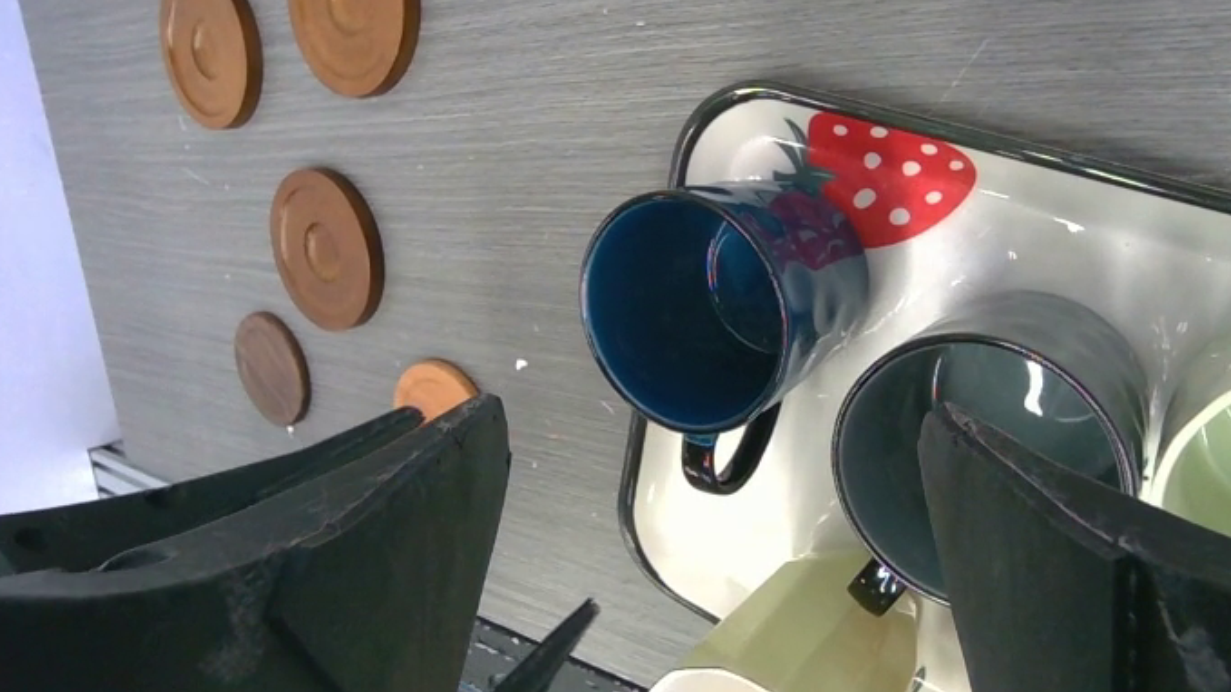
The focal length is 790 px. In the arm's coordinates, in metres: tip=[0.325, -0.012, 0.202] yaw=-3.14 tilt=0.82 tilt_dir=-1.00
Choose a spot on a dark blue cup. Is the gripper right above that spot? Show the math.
Dark blue cup: at (724, 265)
Going straight down, the gripper lands at: (959, 280)
Offset right in the picture ≈ -0.102 m
Offset up in the picture ≈ 0.000 m
Picture right, in the arm's axes = (cos(yaw), sin(yaw)) = (cos(-3.14), sin(-3.14)) = (-1.000, -0.002)
Picture up, in the arm's axes = (-sin(yaw), cos(yaw)) = (0.002, -1.000)
Move = offset right · picture right + offset up · picture up = -0.102 · (-1.000, -0.002) + 0.000 · (0.002, -1.000) = (0.102, 0.000) m
Goal = tip + move = (0.325, -0.012) + (0.102, 0.000) = (0.427, -0.012) m
Length of the move = √(0.102² + 0.000²) = 0.102 m
Lined up (within 0.02 m)? 0.102 ≥ 0.02, so no
